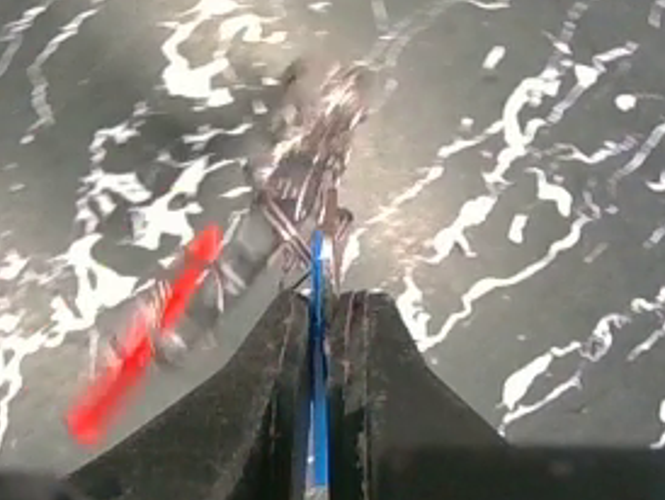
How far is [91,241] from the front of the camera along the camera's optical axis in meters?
0.358

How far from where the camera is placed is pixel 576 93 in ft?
1.241

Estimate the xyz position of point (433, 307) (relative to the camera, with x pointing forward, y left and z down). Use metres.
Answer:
(0.385, -0.041, 0.023)

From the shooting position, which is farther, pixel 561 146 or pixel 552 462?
pixel 561 146

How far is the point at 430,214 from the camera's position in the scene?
1.239 feet

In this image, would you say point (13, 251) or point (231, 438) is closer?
point (231, 438)

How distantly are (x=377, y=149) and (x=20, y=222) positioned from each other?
0.135 metres

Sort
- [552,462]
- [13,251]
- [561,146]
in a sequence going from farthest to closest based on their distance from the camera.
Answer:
1. [561,146]
2. [13,251]
3. [552,462]

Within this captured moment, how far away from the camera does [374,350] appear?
0.112 metres

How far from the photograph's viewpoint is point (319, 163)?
1.203 ft

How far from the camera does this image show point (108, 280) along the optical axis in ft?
1.188

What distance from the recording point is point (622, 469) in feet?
0.115

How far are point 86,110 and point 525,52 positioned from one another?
0.169 metres

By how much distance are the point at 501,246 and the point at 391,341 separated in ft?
0.897

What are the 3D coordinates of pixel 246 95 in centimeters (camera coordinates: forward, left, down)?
(35.7, 3.2, -5.8)

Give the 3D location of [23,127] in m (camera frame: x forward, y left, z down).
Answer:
(0.347, 0.111, -0.044)

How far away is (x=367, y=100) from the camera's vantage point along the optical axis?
1.198 ft

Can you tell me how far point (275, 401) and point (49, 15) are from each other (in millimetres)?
272

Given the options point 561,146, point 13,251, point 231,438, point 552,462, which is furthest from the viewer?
point 561,146

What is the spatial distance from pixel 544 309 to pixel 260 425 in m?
0.314

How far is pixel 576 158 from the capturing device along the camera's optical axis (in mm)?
384

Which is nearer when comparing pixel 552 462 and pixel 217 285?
pixel 552 462

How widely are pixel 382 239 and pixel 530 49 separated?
0.095 meters
